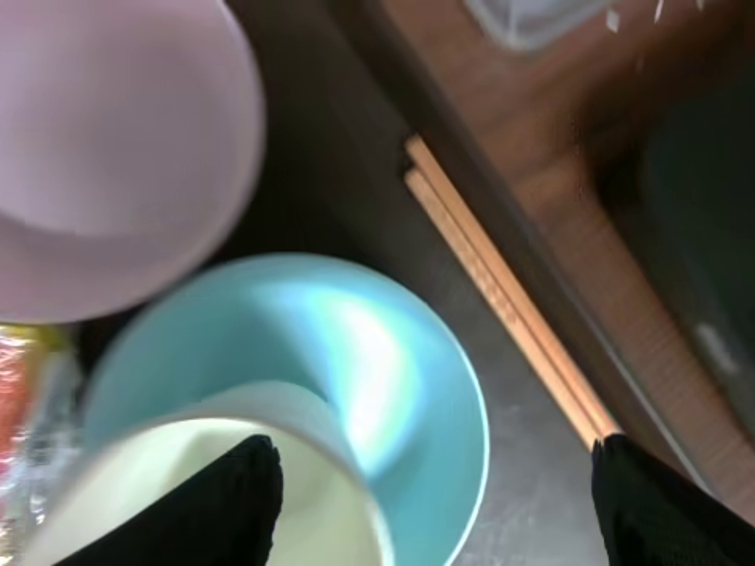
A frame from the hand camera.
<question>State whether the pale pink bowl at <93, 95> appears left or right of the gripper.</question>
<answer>Left.</answer>
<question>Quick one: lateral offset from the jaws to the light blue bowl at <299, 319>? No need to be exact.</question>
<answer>Left by 0.05 m.</answer>
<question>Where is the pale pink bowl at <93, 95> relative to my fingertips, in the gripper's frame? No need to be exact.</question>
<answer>Left by 0.13 m / up by 0.05 m / forward by 0.13 m.</answer>
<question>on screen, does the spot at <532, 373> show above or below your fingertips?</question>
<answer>Above.</answer>
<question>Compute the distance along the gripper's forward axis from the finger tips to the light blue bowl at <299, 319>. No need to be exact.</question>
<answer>0.08 m.</answer>
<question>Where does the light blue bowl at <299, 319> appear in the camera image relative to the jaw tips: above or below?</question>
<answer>Above.</answer>
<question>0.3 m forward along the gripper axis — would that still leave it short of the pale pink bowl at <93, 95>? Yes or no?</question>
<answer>No.</answer>
